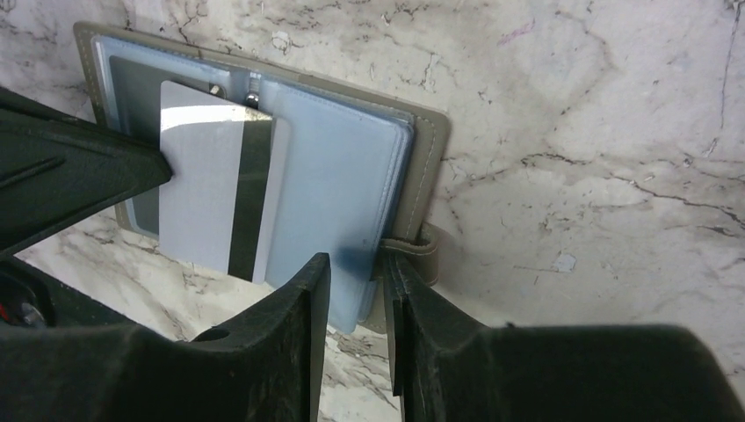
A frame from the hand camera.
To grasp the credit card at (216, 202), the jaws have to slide left.
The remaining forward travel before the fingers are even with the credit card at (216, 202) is 3 cm.
